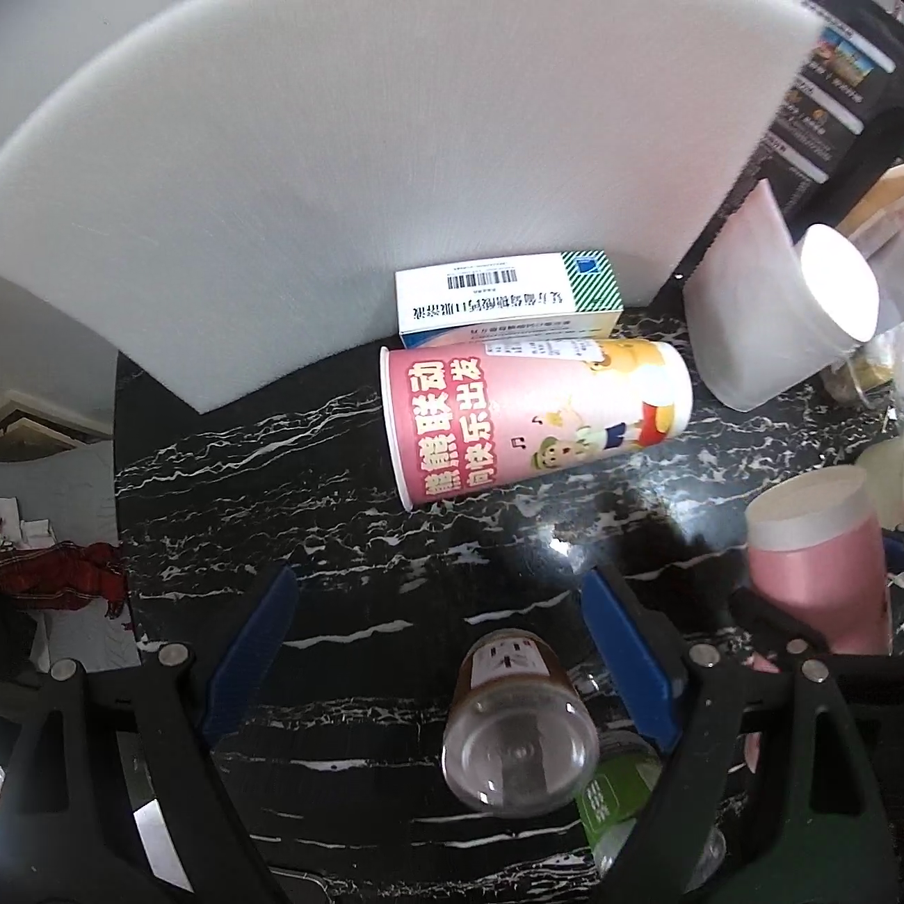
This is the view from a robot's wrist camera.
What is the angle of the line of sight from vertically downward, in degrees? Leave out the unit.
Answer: 12
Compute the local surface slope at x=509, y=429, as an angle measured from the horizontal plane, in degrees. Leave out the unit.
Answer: 28
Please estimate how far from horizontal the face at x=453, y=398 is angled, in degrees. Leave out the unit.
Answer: 10
